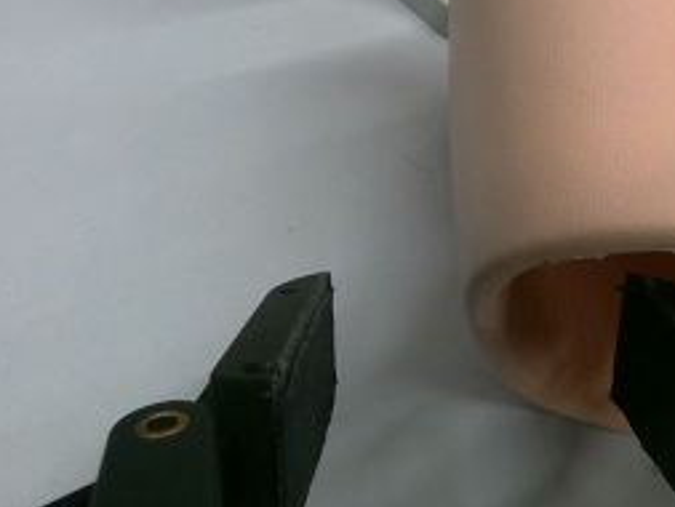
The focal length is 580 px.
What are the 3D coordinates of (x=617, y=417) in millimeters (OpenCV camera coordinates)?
(60, 35, 116)

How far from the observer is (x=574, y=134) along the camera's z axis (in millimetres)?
69

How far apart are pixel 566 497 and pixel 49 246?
135 millimetres

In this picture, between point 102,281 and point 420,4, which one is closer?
point 102,281

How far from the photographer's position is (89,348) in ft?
0.447

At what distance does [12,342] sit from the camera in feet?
0.450

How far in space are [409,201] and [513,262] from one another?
10.7 centimetres

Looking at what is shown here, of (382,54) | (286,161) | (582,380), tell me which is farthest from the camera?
(382,54)

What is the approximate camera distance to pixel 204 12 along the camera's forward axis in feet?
0.735

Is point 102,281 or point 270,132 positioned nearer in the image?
point 102,281

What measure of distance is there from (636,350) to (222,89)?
0.510 ft

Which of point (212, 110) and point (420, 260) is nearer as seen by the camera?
point (420, 260)

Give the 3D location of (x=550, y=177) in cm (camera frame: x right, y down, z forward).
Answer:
(2.5, -0.9, 6.4)

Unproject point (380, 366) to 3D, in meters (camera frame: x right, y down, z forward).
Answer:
(0.010, 0.026, 0.133)

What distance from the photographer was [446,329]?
0.138 meters

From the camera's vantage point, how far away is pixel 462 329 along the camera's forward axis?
138mm

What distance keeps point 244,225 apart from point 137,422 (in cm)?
9.4

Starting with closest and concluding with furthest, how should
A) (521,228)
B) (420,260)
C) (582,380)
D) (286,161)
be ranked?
1. (521,228)
2. (582,380)
3. (420,260)
4. (286,161)

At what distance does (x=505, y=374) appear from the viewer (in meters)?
0.090

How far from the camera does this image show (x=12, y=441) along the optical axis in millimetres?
123

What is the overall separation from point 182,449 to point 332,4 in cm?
20.5

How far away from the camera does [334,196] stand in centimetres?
16.6

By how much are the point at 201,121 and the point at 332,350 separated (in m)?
0.111
